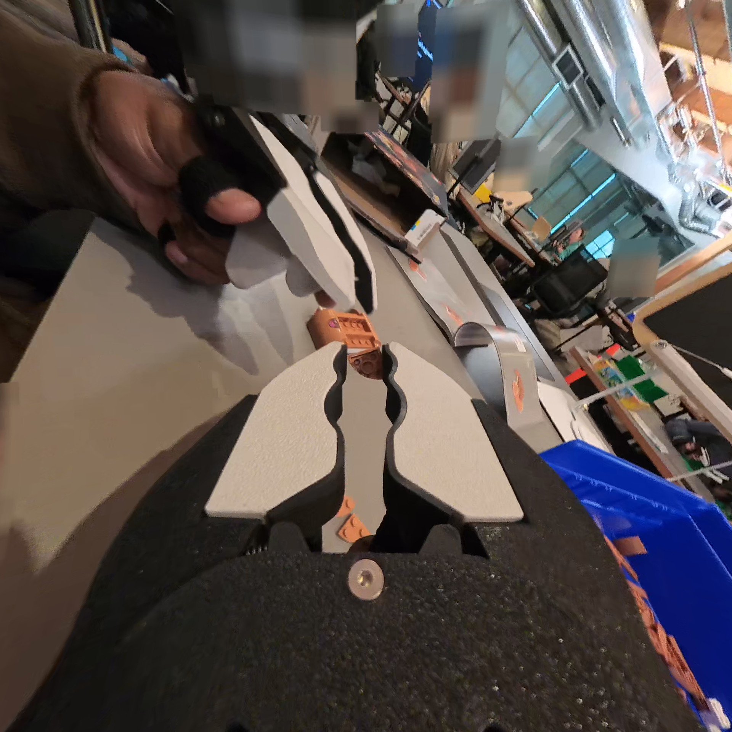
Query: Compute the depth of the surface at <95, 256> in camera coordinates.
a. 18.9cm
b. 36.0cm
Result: a
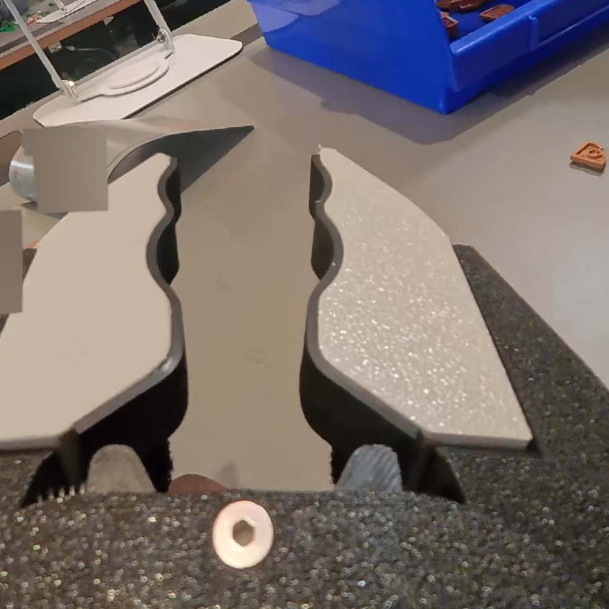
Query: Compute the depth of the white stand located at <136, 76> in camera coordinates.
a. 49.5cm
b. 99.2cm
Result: a
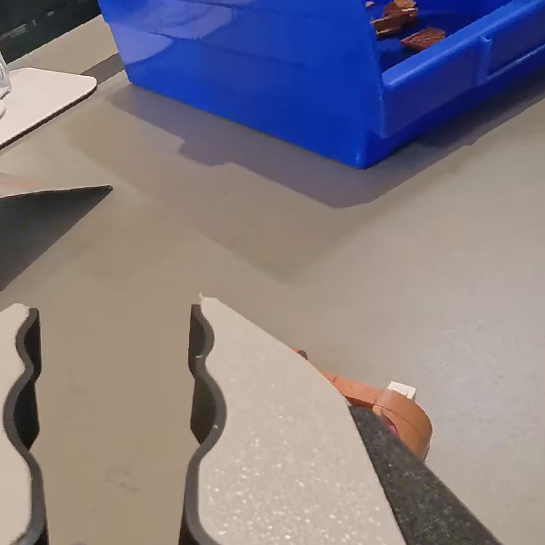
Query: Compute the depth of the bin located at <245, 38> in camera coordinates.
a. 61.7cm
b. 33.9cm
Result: b
